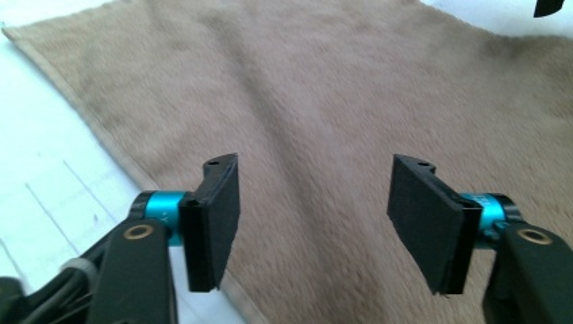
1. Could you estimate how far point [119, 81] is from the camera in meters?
0.207 m
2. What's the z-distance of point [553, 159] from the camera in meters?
0.196 m
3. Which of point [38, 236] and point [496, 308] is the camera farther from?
point [38, 236]
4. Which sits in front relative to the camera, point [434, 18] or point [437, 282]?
point [437, 282]
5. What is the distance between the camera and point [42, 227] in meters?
0.139 m
